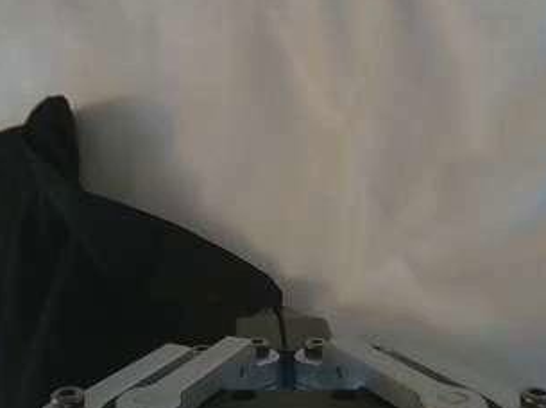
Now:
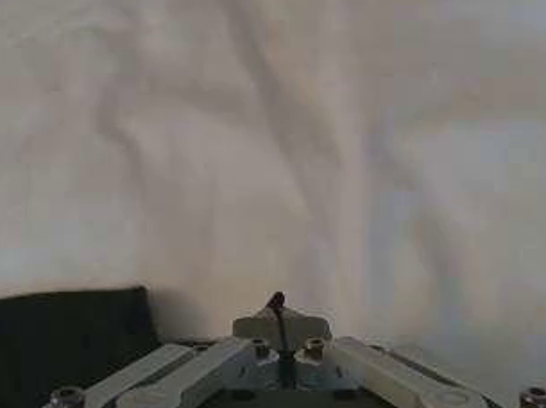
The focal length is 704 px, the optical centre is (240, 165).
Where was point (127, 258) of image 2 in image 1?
[73, 77]
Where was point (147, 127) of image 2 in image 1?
out of view
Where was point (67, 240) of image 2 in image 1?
[8, 76]
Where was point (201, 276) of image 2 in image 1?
[151, 76]
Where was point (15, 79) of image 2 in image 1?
out of view
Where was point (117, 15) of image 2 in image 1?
out of view
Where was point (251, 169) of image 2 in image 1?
out of view
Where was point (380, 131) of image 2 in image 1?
out of view
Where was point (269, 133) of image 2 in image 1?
out of view
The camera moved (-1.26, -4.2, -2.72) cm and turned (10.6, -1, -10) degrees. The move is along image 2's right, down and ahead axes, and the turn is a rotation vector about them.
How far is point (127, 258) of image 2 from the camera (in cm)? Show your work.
Match in image 1: (73, 77)
Lens distortion: small
Corrected for the turn = (73, 77) rotated by (-10.6, 1, 10) degrees = (94, 181)
Shift in y = 181 - 258 = -77 px
Pixels from centre = 181 - 165 = 16 px
Depth = (focal length × move down - pixels from centre × move ahead) / shift = (704 × (-4.2) - 16 × (-2.72)) / (-77) = (-2956.8 - (-43.52)) / (-77) = -2913.28 / (-77) = 37.8 cm
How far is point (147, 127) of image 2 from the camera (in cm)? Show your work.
Match in image 1: out of view, so can't triangulate
Depth ≈ 44.0 cm
